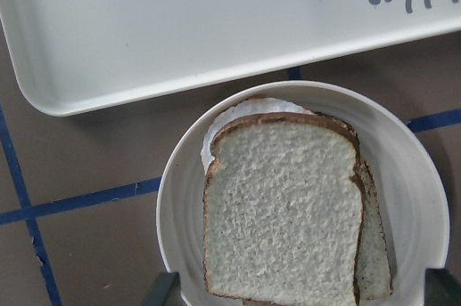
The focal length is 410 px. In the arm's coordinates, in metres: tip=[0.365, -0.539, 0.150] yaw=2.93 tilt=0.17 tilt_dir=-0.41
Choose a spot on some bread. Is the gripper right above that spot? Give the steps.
Bread: at (284, 193)
Spot straight below the gripper: (315, 214)
Gap right in the picture ≈ -0.019 m
Gap up in the picture ≈ 0.014 m
Picture right, in the arm's axes = (cos(yaw), sin(yaw)) = (cos(2.93), sin(2.93)) = (-0.978, 0.210)
Picture up, in the arm's axes = (-sin(yaw), cos(yaw)) = (-0.210, -0.978)
Move = gap right * picture right + gap up * picture up = -0.019 * (-0.978, 0.210) + 0.014 * (-0.210, -0.978) = (0.016, -0.018) m
Target = tip + move = (0.365, -0.539) + (0.016, -0.018) = (0.381, -0.557) m
Distance to move = sqrt(0.016^2 + (-0.018)^2) = 0.024 m
Lined up (within 0.02 m)? 0.024 >= 0.02, so no
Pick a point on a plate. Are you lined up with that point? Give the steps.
Plate: at (408, 184)
Spot straight below the gripper: (315, 214)
Gap right in the picture ≈ 0.061 m
Gap up in the picture ≈ 0.015 m
Picture right, in the arm's axes = (cos(yaw), sin(yaw)) = (cos(2.93), sin(2.93)) = (-0.978, 0.210)
Picture up, in the arm's axes = (-sin(yaw), cos(yaw)) = (-0.210, -0.978)
Move = gap right * picture right + gap up * picture up = 0.061 * (-0.978, 0.210) + 0.015 * (-0.210, -0.978) = (-0.063, -0.002) m
Target = tip + move = (0.365, -0.539) + (-0.063, -0.002) = (0.302, -0.541) m
Distance to move = sqrt((-0.063)^2 + (-0.002)^2) = 0.063 m
Lined up (within 0.02 m)? 0.063 >= 0.02, so no
